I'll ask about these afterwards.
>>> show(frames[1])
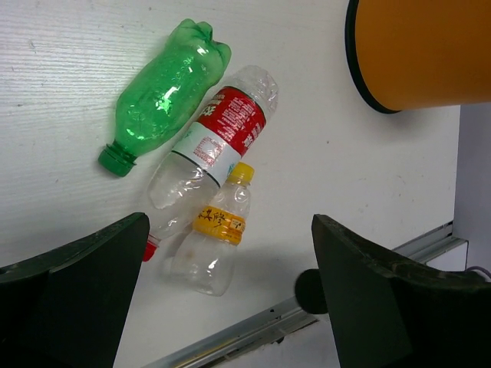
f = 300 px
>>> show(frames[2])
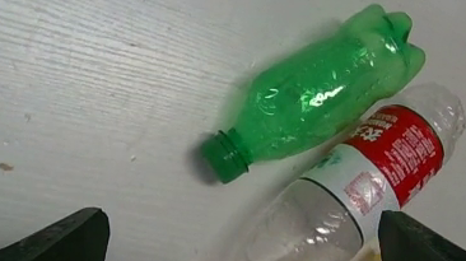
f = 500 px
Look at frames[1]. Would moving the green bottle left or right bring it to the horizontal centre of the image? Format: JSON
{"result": "right"}
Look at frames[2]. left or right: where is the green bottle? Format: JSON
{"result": "right"}
